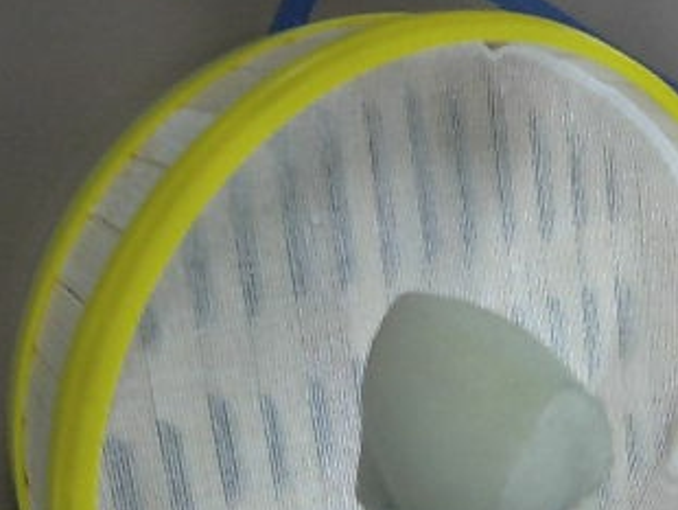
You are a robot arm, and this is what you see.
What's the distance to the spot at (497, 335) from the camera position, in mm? The depth is 167 mm.
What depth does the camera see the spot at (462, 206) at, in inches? Somewhere near 10.8 in.
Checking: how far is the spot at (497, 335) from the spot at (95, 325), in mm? Close to 85 mm.
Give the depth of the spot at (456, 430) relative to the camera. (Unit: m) It's 0.154 m away.
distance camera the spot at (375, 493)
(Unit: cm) About 17.0 cm.
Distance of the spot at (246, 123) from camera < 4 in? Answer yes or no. No
